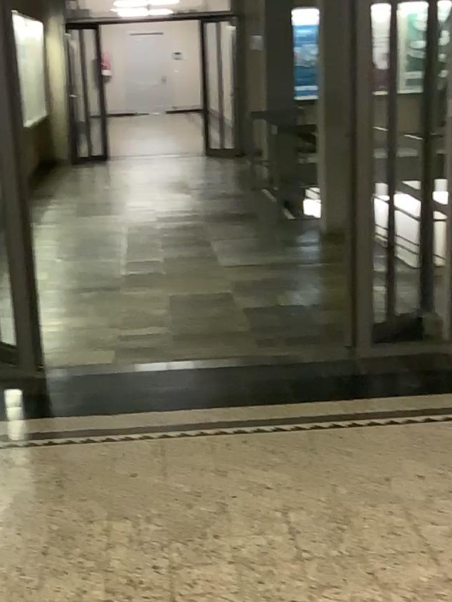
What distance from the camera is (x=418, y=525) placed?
3.66 meters

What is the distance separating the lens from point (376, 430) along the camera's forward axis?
4.62 meters

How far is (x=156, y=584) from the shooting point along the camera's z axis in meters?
3.30

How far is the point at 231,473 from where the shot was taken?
4198mm

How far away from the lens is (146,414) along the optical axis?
4.88 meters
